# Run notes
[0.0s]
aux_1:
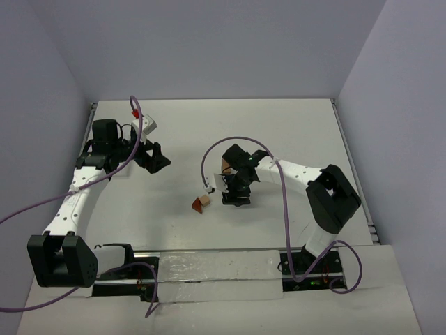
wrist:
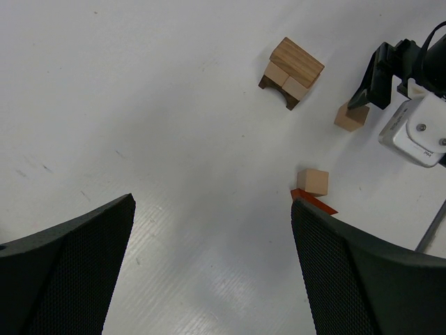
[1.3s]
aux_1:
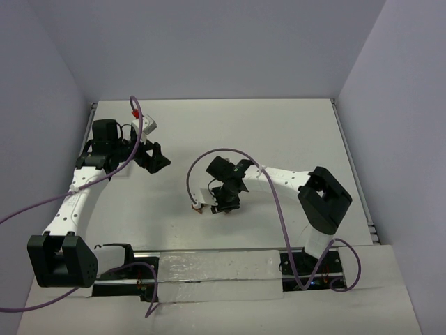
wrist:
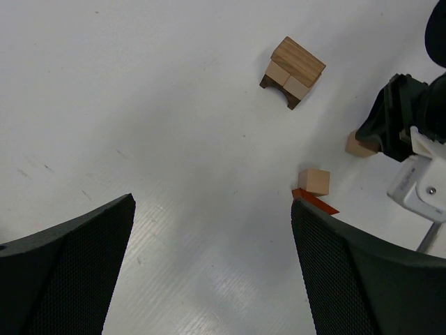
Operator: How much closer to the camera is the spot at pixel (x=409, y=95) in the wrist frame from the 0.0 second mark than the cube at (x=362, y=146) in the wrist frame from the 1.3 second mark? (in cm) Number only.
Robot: 12.5
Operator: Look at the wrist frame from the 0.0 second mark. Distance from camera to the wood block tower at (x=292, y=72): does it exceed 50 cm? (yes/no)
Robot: No.
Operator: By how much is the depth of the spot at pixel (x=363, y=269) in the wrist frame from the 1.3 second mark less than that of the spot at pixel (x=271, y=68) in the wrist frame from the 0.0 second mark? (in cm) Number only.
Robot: 26.7
